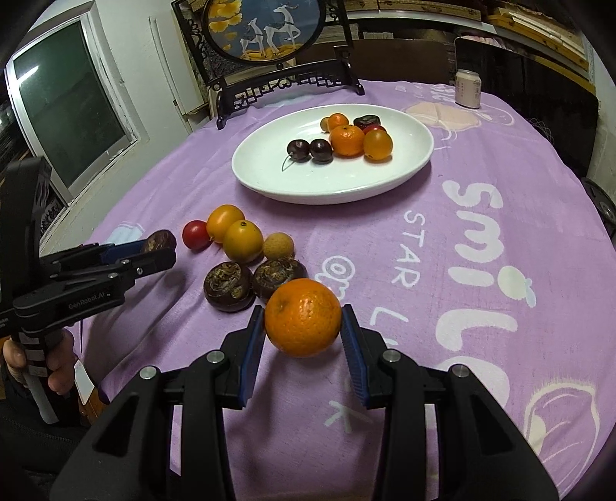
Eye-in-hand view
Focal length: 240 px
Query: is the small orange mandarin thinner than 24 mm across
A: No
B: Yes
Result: A
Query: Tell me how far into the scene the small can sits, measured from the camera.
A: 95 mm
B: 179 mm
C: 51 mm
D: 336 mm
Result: D
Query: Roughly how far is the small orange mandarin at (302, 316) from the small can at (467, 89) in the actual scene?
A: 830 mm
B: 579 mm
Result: B
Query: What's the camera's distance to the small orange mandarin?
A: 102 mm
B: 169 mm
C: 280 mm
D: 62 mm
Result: A
